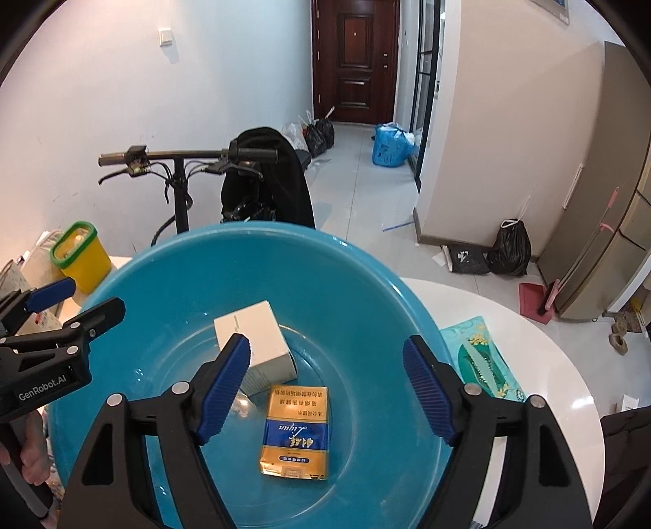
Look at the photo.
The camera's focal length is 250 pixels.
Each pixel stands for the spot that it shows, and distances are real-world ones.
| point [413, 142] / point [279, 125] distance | 126 cm |
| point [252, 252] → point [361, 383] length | 17 cm |
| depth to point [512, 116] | 75 cm |
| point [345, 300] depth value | 21 cm |
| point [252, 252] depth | 25 cm |
